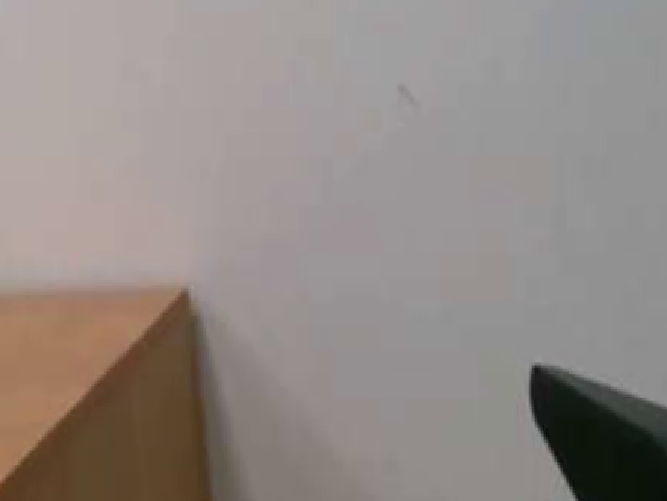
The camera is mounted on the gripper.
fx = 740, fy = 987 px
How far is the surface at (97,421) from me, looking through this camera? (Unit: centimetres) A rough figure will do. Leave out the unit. 43
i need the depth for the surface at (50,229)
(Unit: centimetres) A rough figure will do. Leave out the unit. 62
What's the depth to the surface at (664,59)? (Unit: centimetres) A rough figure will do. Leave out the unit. 52
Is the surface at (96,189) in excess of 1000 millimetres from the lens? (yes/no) No
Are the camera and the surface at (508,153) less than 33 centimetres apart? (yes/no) No
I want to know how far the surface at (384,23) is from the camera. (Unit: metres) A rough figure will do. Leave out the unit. 0.54
